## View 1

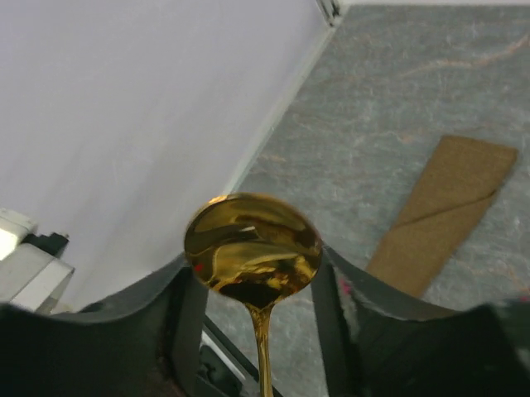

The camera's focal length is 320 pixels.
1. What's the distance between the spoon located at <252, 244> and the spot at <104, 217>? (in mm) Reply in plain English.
The spoon located at <252, 244> and the spot at <104, 217> are 554 millimetres apart.
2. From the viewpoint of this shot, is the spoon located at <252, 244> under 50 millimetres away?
nope
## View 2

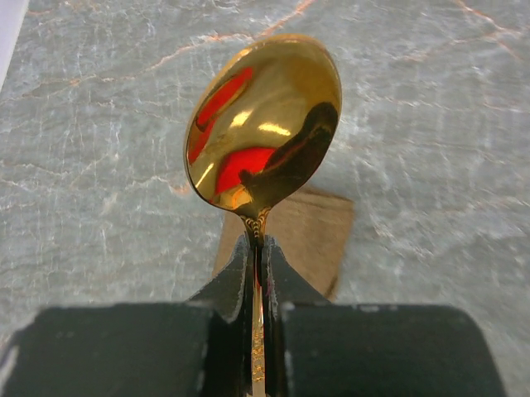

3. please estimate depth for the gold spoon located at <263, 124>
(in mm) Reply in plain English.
Looking through the camera, the gold spoon located at <263, 124> is about 113 millimetres away.
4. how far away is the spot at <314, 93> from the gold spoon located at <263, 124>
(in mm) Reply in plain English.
Measured point to point, the gold spoon located at <263, 124> and the spot at <314, 93> are 21 millimetres apart.
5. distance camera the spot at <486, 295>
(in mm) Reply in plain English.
The spot at <486, 295> has a depth from the camera of 221 millimetres.
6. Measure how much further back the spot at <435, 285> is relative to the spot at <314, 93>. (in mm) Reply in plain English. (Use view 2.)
The depth of the spot at <435, 285> minus the depth of the spot at <314, 93> comes out to 119 millimetres.
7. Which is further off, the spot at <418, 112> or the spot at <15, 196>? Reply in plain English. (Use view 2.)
Comparing how far the spot at <418, 112> and the spot at <15, 196> are from the camera, the farther is the spot at <15, 196>.
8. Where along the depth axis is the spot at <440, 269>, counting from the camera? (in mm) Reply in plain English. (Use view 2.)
Relative to the camera, the spot at <440, 269> sits at a depth of 231 millimetres.
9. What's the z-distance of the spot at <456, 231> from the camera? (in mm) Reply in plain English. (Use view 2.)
Seen from the camera, the spot at <456, 231> lies at a depth of 232 millimetres.
